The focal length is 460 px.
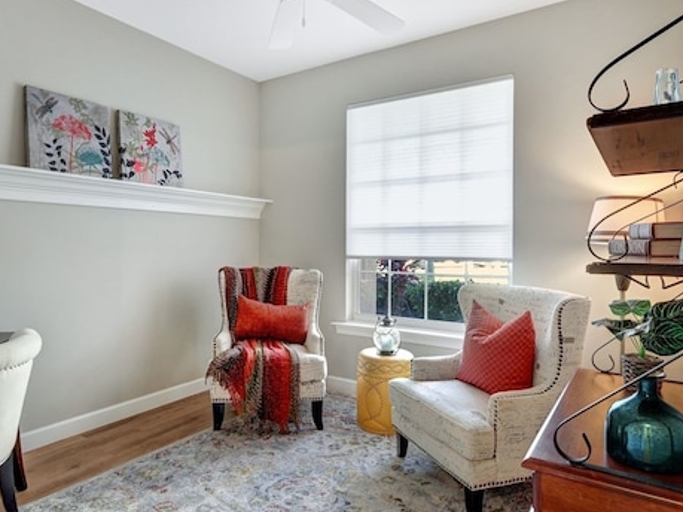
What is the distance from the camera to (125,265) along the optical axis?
3.24 m

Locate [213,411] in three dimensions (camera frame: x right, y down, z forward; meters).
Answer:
(-0.85, 1.03, 3.01)

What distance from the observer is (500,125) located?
3139mm

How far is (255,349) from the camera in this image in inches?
120

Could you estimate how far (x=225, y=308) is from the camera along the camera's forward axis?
3439mm

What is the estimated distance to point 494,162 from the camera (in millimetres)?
3171

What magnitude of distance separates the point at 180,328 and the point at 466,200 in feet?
7.94

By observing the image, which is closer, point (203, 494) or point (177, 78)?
point (203, 494)

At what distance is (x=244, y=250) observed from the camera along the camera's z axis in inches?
165

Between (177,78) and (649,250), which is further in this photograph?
(177,78)

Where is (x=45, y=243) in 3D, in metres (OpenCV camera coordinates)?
(-1.84, -0.08, 2.78)

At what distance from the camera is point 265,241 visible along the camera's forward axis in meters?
4.31

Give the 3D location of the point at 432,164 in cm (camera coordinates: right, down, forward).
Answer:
(68, -69, 342)

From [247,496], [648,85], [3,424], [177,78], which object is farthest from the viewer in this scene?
[177,78]

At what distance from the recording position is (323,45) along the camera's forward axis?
11.5ft

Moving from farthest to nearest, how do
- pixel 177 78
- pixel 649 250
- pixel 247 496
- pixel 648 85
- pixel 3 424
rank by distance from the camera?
1. pixel 177 78
2. pixel 648 85
3. pixel 247 496
4. pixel 3 424
5. pixel 649 250

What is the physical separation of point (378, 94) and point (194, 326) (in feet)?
7.91

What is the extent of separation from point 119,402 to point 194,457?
92 centimetres

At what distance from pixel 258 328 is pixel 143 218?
1179mm

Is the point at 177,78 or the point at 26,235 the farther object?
the point at 177,78

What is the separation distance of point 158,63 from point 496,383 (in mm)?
3227

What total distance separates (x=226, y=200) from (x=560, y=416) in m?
3.19

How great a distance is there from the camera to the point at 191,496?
7.39 feet
